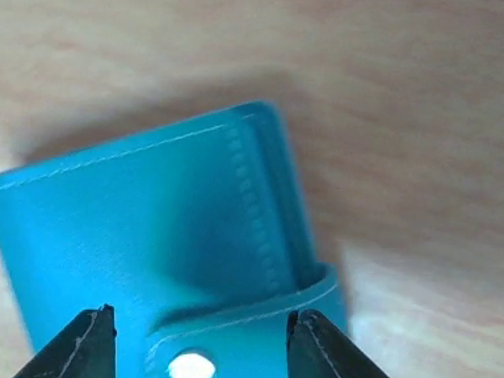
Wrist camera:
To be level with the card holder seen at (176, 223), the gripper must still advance 1.0 inches.
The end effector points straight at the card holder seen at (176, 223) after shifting 0.2 inches left and 0.3 inches up.
